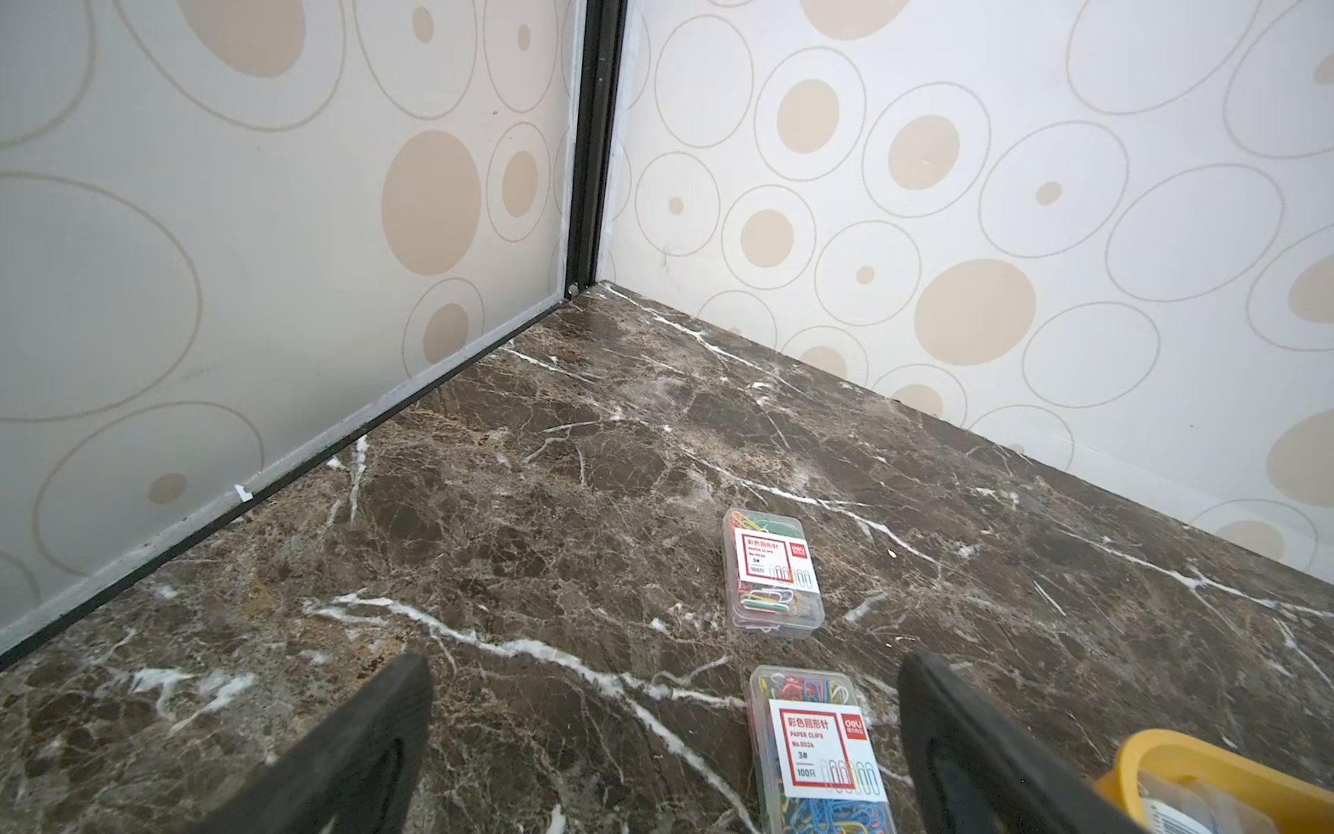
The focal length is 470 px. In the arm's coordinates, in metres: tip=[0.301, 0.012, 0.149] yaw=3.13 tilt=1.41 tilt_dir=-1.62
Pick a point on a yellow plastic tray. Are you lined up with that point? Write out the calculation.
Yellow plastic tray: at (1169, 754)
Going straight down, the gripper lands: below the image
Error right in the image ≈ 0.243 m
Error up in the image ≈ 0.033 m
Image right, in the arm's axes = (cos(yaw), sin(yaw)) = (cos(3.13), sin(3.13)) = (-1.000, 0.012)
Image up, in the arm's axes = (-sin(yaw), cos(yaw)) = (-0.012, -1.000)
Move = error right × image right + error up × image up = 0.243 × (-1.000, 0.012) + 0.033 × (-0.012, -1.000) = (-0.243, -0.030) m
Goal = tip + move = (0.301, 0.012) + (-0.243, -0.030) = (0.058, -0.018) m
Length of the move = √((-0.243)² + (-0.030)²) = 0.245 m
Lined up (within 0.02 m)? 0.245 ≥ 0.02, so no
